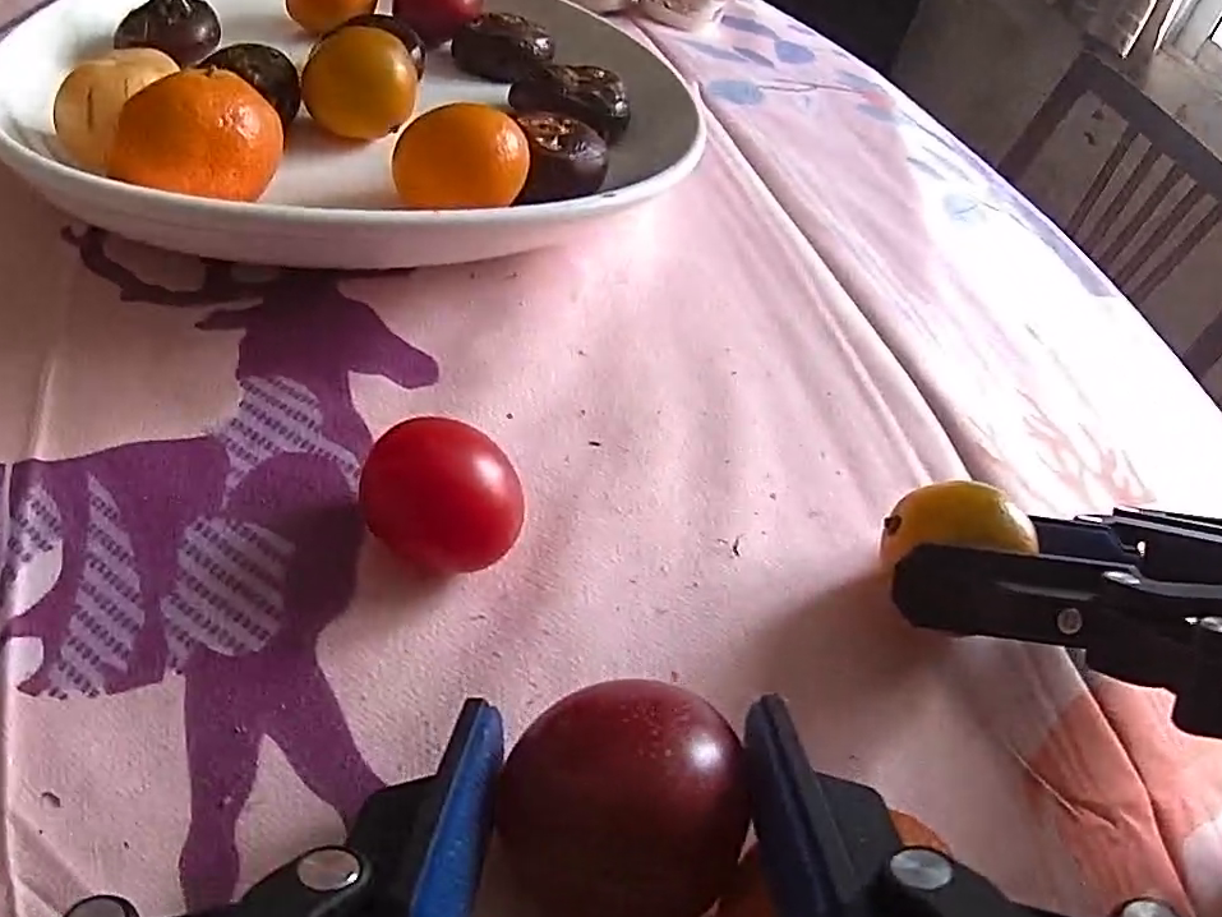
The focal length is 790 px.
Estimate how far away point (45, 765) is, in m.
0.10
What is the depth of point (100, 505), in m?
0.13
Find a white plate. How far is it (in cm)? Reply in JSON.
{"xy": [632, 197], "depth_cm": 19.2}
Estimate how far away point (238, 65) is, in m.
0.19
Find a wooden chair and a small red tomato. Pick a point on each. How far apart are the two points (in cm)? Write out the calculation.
Wooden chair: pixel (1169, 229), depth: about 70.6 cm
Small red tomato: pixel (441, 493), depth: about 13.8 cm
Offset across the image: about 76.0 cm
Depth offset = 70.6 - 13.8 = 56.8 cm
Total distance = sqrt(offset across the image^2 + depth offset^2) = sqrt(76.0^2 + 56.8^2) = 94.9 cm
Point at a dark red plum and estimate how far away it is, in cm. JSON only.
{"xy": [619, 816], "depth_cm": 9.9}
